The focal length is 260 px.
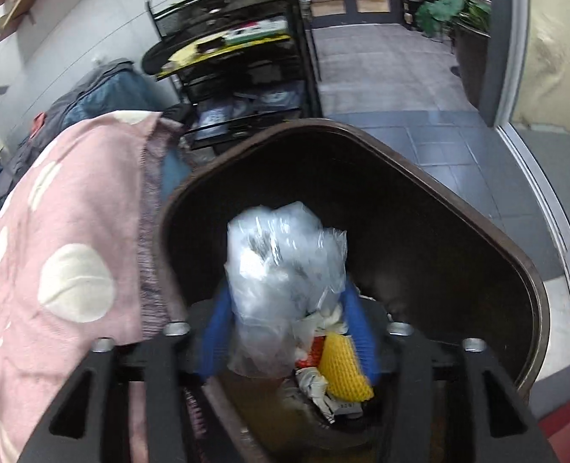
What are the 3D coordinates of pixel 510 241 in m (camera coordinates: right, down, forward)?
(0.157, 0.010, 0.131)

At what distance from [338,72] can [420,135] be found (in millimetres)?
1235

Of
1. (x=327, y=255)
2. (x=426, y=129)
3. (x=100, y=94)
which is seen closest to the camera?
(x=327, y=255)

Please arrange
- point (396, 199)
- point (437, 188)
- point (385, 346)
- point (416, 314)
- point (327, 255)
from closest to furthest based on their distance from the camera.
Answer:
point (385, 346)
point (327, 255)
point (437, 188)
point (396, 199)
point (416, 314)

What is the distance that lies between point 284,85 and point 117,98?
2.354 ft

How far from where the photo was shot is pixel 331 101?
1.663 meters

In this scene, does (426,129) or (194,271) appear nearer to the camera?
(194,271)

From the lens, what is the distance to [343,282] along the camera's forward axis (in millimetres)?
106

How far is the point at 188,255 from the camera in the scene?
8.93 inches

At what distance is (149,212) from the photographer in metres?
0.257

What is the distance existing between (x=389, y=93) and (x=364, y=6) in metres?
2.557

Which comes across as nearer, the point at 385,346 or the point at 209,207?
the point at 385,346

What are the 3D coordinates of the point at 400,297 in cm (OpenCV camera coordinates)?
(15.5, 9.0, 32.0)

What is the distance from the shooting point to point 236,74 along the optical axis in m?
0.612

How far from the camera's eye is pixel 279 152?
255 millimetres

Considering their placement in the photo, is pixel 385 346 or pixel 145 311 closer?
pixel 385 346

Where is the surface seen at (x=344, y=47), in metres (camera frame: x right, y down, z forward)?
(0.656, -2.036, 2.325)

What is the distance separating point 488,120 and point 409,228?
1.425 metres

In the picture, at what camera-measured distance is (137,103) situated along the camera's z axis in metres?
0.908

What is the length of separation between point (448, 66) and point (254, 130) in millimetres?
2313

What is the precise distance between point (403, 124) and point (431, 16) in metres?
0.888

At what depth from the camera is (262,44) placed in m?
0.421

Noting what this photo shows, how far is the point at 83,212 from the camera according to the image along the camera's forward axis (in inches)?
7.24
